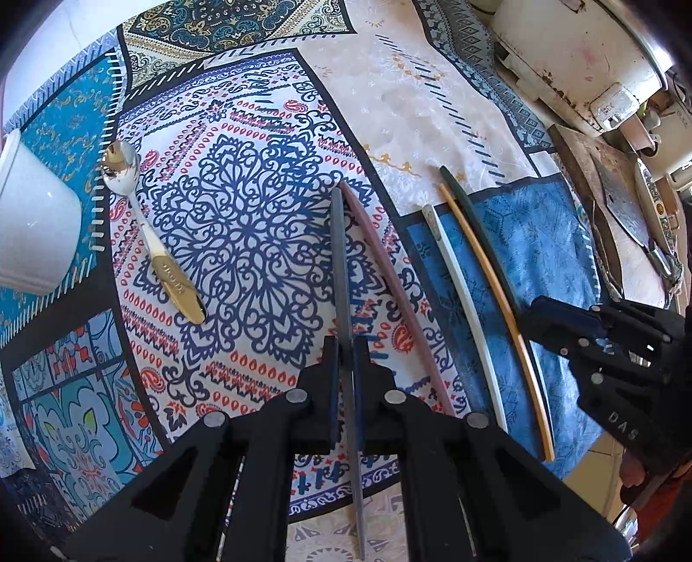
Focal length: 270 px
ok so the point at column 476, row 107 and the point at column 316, row 250, which one is further away from the camera in this shot the point at column 476, row 107
What is the distance between the camera and the point at column 155, row 219, in millimeters? Spell it out. one hundred twenty-four millimetres
Between the point at column 331, row 92 and the point at column 263, row 314, which is at greater depth? the point at column 331, row 92
Say the depth of the point at column 538, row 288. Give it in millimeters. Spell it out. one hundred fifty-six millimetres
